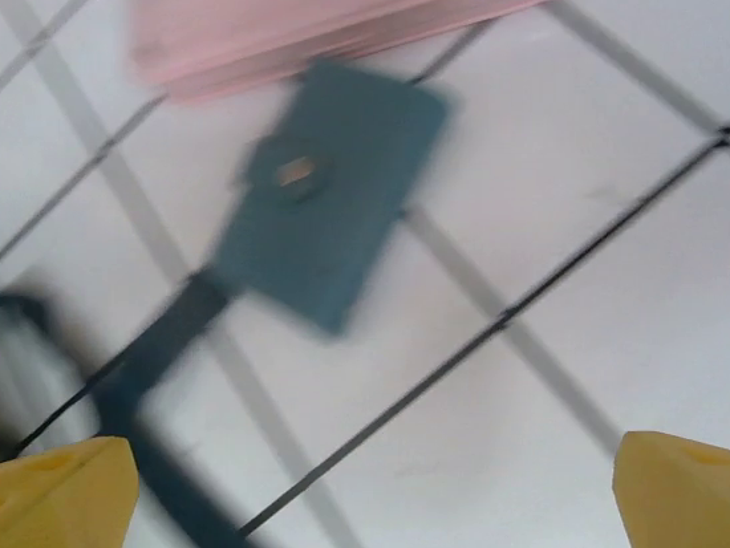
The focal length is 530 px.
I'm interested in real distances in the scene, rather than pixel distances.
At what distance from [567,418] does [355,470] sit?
8.1cm

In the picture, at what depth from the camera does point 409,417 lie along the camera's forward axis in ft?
0.656

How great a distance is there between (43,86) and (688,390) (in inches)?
14.05

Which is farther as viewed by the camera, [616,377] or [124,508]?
[616,377]

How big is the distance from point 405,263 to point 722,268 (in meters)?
0.111

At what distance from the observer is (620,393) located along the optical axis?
0.179 meters

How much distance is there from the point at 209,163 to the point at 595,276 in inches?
7.08

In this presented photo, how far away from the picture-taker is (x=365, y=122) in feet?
0.686

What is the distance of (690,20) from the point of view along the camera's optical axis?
19.5 cm

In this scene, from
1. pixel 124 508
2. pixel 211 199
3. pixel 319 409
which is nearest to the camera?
pixel 124 508

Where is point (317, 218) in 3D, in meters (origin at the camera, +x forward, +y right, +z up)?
(0.208, -0.019, 0.022)

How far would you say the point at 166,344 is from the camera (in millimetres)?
229

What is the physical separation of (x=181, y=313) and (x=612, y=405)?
6.99 inches

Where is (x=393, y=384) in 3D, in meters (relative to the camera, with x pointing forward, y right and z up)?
(0.204, 0.011, -0.043)

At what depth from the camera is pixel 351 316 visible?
0.214 meters

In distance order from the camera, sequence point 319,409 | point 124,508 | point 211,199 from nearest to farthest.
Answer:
point 124,508
point 319,409
point 211,199

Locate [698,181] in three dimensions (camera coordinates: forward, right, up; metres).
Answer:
(0.184, 0.118, 0.033)

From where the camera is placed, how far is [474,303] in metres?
0.200

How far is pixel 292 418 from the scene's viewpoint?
215mm

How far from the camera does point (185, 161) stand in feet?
0.848

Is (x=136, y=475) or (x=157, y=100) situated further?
(x=157, y=100)

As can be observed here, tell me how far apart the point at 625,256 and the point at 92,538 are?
0.178 m

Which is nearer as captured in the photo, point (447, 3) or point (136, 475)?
point (136, 475)
